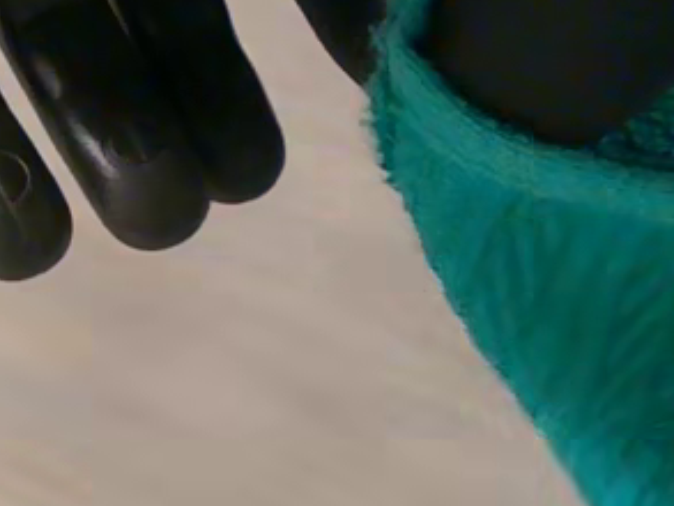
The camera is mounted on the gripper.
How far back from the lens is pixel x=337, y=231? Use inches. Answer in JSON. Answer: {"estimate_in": 21.8}
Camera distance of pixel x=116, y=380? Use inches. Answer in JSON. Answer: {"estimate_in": 21.4}
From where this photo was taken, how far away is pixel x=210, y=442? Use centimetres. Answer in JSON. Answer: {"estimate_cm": 54.8}
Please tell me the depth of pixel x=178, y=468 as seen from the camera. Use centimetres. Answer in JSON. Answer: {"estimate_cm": 54.7}
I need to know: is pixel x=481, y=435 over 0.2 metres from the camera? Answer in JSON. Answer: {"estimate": true}
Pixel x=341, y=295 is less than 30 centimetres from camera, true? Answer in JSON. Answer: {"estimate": false}
